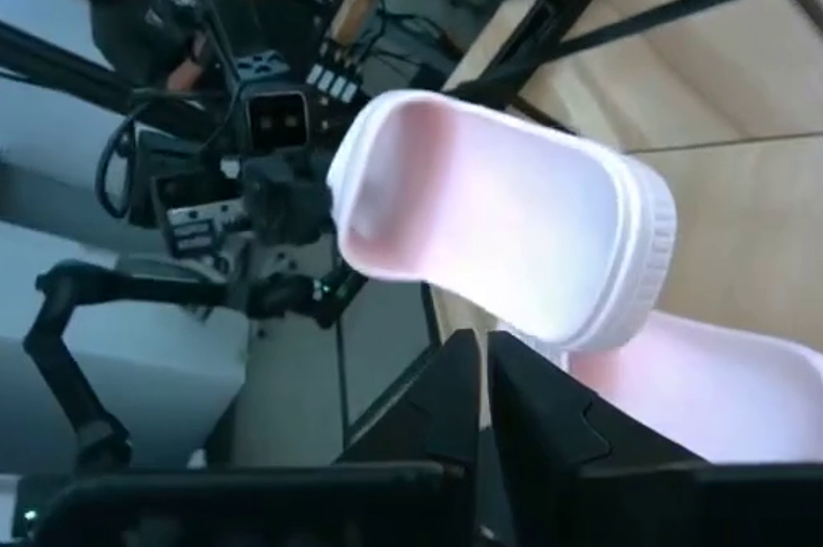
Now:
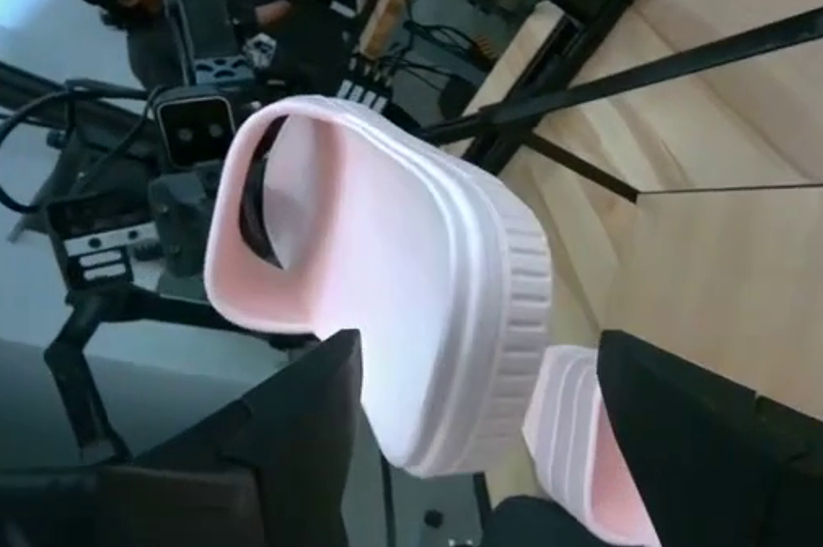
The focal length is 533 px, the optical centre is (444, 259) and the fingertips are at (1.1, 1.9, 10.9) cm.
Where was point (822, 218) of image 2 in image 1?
[759, 167]
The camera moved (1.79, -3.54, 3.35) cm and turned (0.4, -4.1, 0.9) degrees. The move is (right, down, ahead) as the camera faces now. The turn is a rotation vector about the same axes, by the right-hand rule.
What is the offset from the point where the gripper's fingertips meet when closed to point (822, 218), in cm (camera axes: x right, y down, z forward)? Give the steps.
In image 1: (759, 167)
Lens distortion: small
Corrected for the turn = (759, 167) rotated by (-0.4, 4.1, -0.9) degrees = (811, 161)
Shift in y = 161 - 218 = -57 px
Pixels from centre = 161 - 259 = -98 px
Depth = (focal length * move down - pixels from centre * move ahead) / shift = (533 * (-3.54) - (-98) * 3.35) / (-57) = (-1886.82 - (-328.3)) / (-57) = -1558.52 / (-57) = 27.3 cm
Right of the camera: about 19.6 cm
Down from the camera: about -2.1 cm
From the fingertips = (right, down, depth) - fingertips = (19.6, -2.1, 27.3) - (1.1, 1.9, 10.9) = (18.5, -4.0, 16.4) cm
Is that point where the fingertips would close? no
